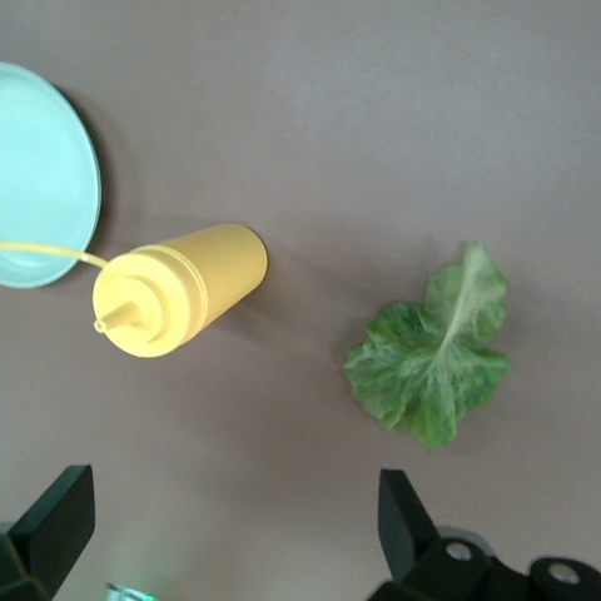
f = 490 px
Question: Cropping steadily from the left border, which object starts losing pixels first: the green lettuce leaf or the yellow squeeze bottle at pixel [178, 291]?
1) the green lettuce leaf 2) the yellow squeeze bottle
Answer: 2

Question: Moving a pointer leftward across the image, is the yellow squeeze bottle at pixel [178, 291] reached after the green lettuce leaf?
1) yes 2) no
Answer: 1

Question: Which thirds line would the mint green plate at pixel [6, 169] have to cross the centre of the frame to reach: left or right?
1) right 2) left
Answer: 1

